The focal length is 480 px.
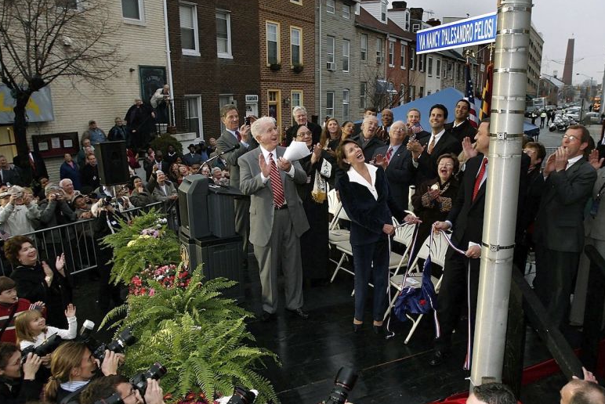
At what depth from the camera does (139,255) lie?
533 centimetres

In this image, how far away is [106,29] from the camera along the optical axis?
1585cm

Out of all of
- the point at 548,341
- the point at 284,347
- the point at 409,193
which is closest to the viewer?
the point at 548,341

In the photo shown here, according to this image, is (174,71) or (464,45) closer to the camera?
(464,45)

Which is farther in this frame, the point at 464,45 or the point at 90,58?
the point at 90,58

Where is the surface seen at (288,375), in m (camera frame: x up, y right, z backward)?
(-1.60, -0.12, -4.36)

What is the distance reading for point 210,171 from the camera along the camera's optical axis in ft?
29.3

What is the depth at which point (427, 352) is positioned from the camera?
4620mm

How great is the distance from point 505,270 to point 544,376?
1.96 meters

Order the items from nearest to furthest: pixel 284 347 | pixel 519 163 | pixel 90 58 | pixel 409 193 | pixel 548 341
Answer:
pixel 519 163, pixel 548 341, pixel 284 347, pixel 409 193, pixel 90 58

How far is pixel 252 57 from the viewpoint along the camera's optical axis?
2247cm

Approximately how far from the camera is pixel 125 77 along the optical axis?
16832 mm

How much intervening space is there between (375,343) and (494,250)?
256cm

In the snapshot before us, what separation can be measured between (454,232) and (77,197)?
5859mm

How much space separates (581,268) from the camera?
4.91 m

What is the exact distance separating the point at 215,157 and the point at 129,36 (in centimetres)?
1026

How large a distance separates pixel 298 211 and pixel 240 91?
1749 cm

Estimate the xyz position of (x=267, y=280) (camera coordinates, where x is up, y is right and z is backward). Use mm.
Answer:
(-877, -367, -5330)

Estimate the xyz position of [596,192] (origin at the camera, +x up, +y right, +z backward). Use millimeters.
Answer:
(92, 2964, -4566)

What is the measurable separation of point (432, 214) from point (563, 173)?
5.22ft

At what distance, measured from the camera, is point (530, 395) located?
3.69 m

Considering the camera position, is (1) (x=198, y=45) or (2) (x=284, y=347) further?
(1) (x=198, y=45)

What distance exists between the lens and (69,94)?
15.3 meters
